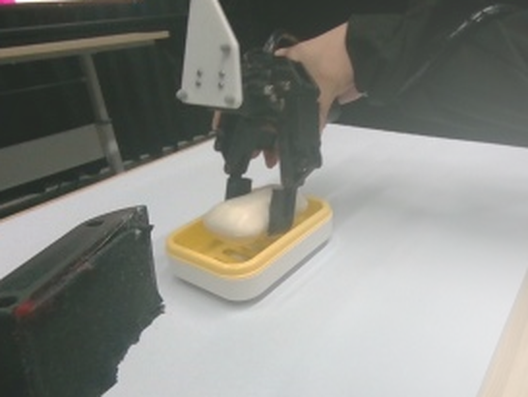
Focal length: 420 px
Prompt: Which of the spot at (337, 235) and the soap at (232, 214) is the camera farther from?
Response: the spot at (337, 235)

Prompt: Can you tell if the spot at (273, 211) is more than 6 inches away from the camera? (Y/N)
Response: Y

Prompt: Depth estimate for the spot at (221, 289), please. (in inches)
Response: 12.3 inches

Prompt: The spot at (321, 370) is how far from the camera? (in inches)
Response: 9.9 inches

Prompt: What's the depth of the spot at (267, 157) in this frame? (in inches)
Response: 15.4 inches

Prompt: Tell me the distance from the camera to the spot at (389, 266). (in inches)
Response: 13.3 inches

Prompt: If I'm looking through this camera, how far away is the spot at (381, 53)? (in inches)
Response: 13.2 inches

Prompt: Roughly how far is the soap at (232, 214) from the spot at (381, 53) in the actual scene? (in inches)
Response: 7.0 inches

